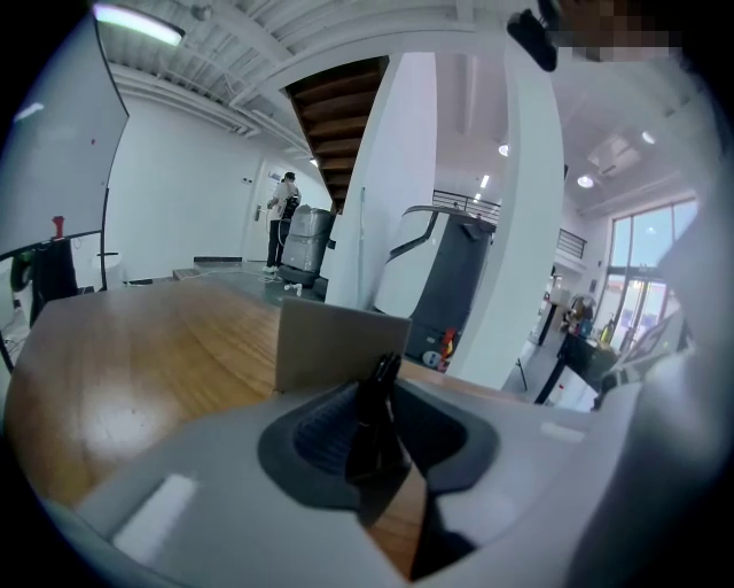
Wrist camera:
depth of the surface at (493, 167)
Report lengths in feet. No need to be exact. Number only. 12
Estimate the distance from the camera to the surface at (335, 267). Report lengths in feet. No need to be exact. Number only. 3
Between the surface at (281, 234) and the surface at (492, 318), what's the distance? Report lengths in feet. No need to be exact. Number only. 9
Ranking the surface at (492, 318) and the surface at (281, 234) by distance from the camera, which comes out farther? surface at (281, 234)
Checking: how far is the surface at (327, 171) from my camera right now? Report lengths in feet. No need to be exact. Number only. 7
